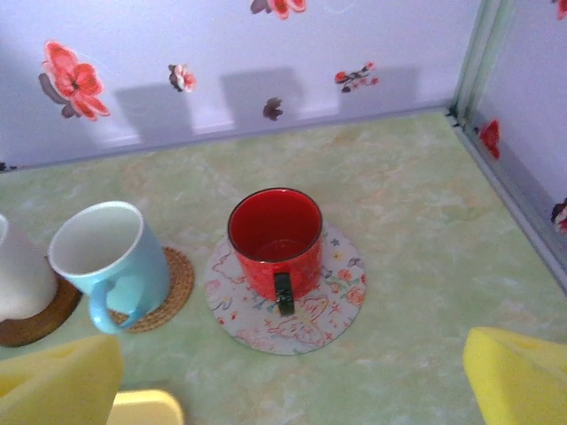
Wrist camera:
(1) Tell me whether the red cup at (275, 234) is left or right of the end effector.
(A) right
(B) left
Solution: B
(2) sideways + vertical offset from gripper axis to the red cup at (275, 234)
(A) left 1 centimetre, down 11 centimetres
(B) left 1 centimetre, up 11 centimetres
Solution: A
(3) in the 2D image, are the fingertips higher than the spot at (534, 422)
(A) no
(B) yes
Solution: B
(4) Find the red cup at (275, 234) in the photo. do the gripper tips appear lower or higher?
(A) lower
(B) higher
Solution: A
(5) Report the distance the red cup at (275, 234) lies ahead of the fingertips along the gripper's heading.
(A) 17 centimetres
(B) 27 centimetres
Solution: B
